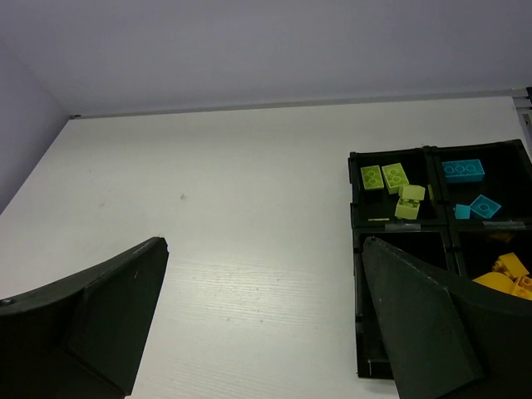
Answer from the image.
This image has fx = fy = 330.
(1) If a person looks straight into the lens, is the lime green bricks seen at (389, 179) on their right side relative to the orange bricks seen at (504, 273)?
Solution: yes
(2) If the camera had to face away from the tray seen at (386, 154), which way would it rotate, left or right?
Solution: left
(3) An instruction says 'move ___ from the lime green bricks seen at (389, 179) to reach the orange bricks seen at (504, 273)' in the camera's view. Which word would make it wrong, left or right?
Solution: left
